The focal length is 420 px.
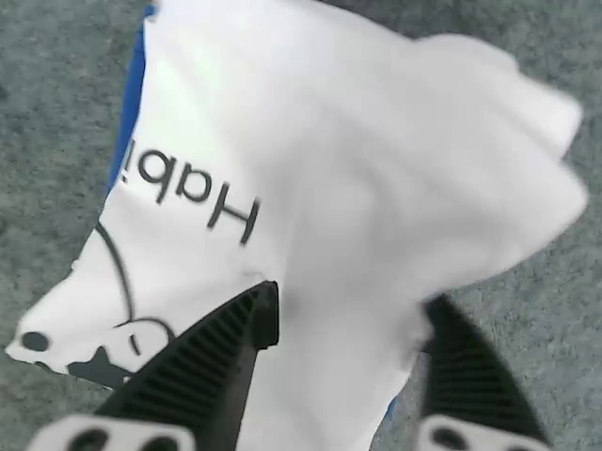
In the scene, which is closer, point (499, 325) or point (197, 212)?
point (197, 212)

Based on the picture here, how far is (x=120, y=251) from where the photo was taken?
168 mm

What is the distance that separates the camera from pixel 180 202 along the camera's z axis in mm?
168

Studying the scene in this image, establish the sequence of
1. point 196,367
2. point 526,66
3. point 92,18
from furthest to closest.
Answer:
point 526,66 > point 92,18 > point 196,367

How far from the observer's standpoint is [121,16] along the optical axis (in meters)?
0.19

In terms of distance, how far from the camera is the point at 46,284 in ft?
0.65

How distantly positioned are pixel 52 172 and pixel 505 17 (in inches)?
9.09

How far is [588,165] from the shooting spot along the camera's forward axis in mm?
230

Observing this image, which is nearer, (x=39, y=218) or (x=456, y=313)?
(x=456, y=313)

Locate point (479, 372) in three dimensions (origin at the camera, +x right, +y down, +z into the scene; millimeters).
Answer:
(36, 31, 91)

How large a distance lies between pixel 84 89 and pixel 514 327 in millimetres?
250

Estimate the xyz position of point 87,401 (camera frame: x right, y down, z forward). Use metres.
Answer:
(-0.109, 0.086, 0.208)

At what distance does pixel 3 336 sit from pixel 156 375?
0.16 metres

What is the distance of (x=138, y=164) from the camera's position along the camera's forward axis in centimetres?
16.8

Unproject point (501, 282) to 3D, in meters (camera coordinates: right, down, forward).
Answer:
(0.105, 0.031, 0.232)

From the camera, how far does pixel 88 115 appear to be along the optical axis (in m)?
0.19

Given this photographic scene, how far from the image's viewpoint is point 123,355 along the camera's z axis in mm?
180

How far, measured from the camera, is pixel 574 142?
22.6 cm

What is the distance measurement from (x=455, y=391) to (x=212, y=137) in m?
0.12

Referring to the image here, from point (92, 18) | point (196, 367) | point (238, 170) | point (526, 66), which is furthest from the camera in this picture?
point (526, 66)

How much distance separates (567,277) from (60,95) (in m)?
0.27

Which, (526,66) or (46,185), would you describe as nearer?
(46,185)

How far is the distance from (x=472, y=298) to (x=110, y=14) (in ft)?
0.74
